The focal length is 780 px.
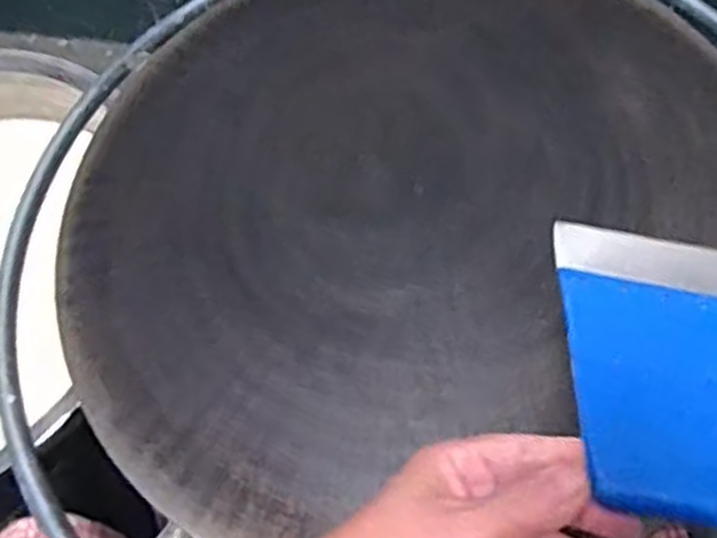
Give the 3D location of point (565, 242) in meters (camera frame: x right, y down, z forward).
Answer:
(0.100, -0.014, 0.370)

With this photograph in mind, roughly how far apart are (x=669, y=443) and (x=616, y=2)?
47.5cm

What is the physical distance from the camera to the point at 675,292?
360 mm

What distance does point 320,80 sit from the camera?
0.681 m

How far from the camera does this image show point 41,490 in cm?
60.4

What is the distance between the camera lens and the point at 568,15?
68.1 centimetres

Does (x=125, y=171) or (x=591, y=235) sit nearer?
(x=591, y=235)

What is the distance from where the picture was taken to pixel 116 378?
0.597m

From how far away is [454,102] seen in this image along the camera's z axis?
2.176 feet

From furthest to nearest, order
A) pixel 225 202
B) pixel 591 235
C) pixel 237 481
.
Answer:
pixel 225 202
pixel 237 481
pixel 591 235

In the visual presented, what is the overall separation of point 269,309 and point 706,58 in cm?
42.3

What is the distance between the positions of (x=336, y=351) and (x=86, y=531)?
272mm

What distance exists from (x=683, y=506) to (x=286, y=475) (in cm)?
29.5

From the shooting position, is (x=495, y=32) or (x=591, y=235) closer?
(x=591, y=235)

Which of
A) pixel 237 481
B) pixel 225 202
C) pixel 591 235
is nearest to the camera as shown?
pixel 591 235

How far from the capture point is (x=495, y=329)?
1.900 ft

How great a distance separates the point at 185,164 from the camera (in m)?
0.655

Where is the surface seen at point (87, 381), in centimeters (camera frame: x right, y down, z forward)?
(-19.7, 7.8, 60.8)

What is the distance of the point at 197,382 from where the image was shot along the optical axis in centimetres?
58.4

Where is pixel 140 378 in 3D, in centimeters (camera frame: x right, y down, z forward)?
(-15.5, 7.5, 59.3)

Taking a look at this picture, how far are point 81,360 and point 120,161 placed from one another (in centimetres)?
16.5

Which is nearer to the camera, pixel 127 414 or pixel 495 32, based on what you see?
pixel 127 414

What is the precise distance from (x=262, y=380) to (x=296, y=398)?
1.12 inches
